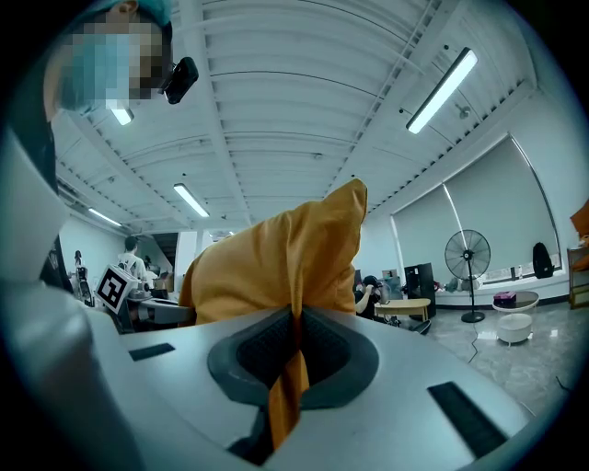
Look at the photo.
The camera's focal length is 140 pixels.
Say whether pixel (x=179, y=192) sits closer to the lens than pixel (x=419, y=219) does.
Yes.
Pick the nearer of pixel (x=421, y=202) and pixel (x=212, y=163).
Pixel (x=212, y=163).
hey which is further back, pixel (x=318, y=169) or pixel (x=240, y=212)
Pixel (x=240, y=212).
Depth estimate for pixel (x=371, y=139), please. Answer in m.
1.57 metres.
